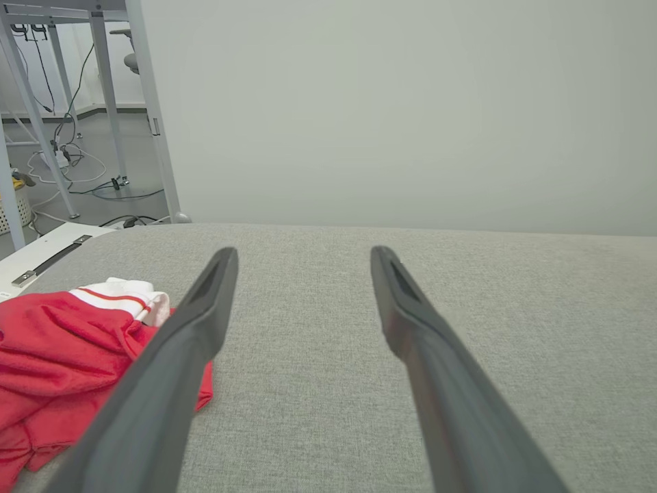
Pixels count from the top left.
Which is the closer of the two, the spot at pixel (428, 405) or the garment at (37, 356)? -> spot at pixel (428, 405)
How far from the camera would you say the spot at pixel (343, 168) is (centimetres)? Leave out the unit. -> 66.6
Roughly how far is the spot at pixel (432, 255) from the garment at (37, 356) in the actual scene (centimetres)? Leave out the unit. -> 39.1
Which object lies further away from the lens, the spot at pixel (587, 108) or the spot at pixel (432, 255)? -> spot at pixel (587, 108)
